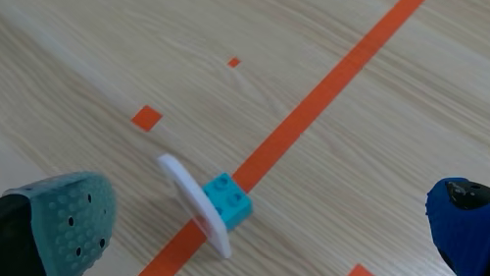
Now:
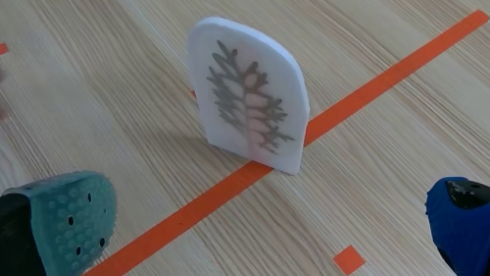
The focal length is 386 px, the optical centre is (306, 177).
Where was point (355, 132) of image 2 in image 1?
[333, 128]
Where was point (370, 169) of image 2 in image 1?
[360, 168]
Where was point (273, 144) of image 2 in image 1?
moved
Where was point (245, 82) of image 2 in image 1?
moved
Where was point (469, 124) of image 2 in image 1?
[457, 93]
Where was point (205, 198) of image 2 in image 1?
[175, 247]
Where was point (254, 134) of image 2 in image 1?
moved
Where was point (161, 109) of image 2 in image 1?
[99, 149]
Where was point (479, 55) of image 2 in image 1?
[450, 13]
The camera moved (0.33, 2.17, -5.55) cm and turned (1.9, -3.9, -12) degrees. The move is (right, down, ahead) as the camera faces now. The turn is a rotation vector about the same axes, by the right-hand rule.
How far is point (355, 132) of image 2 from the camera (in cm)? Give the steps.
Same point in image 1: (333, 128)
Lens distortion: small
Corrected for the turn = (333, 128) rotated by (-1.9, 3.9, 12) degrees = (368, 150)
Disparity in y = 150 - 132 = 18 px
Pixels from centre = 150 - 177 = -27 px
Depth = (focal length * move down - pixels from centre * move ahead) / disparity = (386 * 2.17 - (-27) * (-5.55)) / 18 = (837.62 - 149.85) / 18 = 687.77 / 18 = 38.2 cm
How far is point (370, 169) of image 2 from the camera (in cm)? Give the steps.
Same point in image 1: (360, 168)
Lens distortion: small
Corrected for the turn = (360, 168) rotated by (-1.9, 3.9, 12) degrees = (386, 195)
Disparity in y = 195 - 169 = 26 px
Pixels from centre = 195 - 177 = 18 px
Depth = (focal length * move down - pixels from centre * move ahead) / disparity = (386 * 2.17 - 18 * (-5.55)) / 26 = (837.62 - (-99.9)) / 26 = 937.52 / 26 = 36.1 cm
